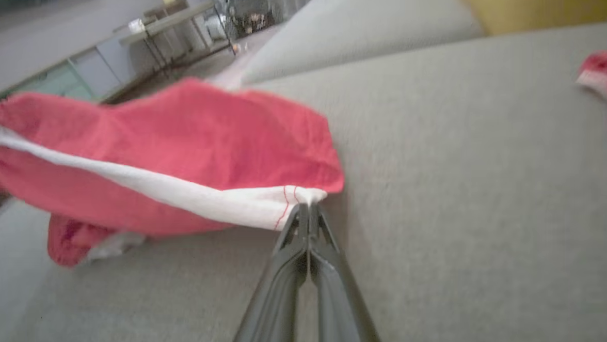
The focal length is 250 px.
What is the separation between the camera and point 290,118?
7.26 inches

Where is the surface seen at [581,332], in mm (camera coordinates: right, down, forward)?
(111, 64, 89)

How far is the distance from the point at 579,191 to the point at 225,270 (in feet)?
0.673

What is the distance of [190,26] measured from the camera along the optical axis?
3021 mm

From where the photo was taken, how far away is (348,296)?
0.062 m

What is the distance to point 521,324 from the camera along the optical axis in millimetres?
97

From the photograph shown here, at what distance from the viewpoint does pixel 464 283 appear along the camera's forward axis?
11.4 cm

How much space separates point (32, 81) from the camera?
1590 mm

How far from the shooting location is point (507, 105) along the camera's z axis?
19.1 centimetres

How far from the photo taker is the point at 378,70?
0.312 m

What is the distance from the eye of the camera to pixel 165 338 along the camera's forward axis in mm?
143

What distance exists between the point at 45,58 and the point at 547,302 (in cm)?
286.6

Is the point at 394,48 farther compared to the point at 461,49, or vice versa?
the point at 394,48

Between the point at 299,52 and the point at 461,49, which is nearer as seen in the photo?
the point at 461,49

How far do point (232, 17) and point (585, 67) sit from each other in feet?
11.211

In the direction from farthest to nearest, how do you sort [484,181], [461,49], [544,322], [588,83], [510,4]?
1. [510,4]
2. [461,49]
3. [588,83]
4. [484,181]
5. [544,322]

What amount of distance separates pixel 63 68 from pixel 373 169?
243.7 cm

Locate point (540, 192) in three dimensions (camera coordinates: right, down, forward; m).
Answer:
(0.129, 0.011, 0.132)

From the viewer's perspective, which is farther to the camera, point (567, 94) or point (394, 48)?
point (394, 48)

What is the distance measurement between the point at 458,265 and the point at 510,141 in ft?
0.322

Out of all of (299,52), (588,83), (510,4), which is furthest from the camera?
(299,52)

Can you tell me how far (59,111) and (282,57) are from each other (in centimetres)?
49.1

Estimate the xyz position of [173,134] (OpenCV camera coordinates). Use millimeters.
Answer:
(-91, -25, 181)
